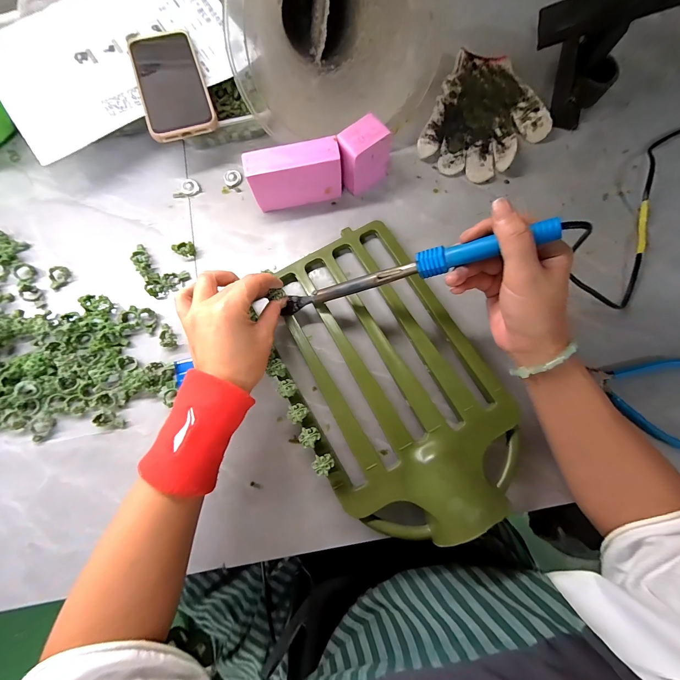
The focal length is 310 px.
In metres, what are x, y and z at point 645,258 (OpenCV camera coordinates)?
(0.377, -0.100, 0.384)

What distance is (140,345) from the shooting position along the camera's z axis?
378 mm

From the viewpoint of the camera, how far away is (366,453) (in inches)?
12.19

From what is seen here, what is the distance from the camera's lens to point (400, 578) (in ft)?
1.103

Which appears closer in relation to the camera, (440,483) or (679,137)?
(440,483)

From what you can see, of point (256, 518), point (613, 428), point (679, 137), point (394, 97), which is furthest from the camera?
point (679, 137)

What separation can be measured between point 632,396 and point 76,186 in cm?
74.7

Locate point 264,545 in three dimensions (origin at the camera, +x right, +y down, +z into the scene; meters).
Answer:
(-0.081, 0.219, 0.331)

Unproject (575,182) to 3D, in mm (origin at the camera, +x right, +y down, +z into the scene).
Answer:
(316, -211, 416)

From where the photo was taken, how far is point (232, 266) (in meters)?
0.394

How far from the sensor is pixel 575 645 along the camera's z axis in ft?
0.692

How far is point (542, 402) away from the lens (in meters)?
0.289

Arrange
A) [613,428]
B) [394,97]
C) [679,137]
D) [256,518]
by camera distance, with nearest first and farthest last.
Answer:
[613,428], [256,518], [394,97], [679,137]

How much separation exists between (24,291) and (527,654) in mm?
609

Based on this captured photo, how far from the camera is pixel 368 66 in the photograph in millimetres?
389

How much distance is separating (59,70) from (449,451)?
0.635 meters

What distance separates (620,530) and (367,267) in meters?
0.354

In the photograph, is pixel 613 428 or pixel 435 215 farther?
pixel 435 215

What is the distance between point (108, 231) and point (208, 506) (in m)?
0.370

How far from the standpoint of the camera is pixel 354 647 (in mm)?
310

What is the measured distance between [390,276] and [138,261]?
312mm

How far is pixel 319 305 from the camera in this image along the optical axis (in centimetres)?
36.5
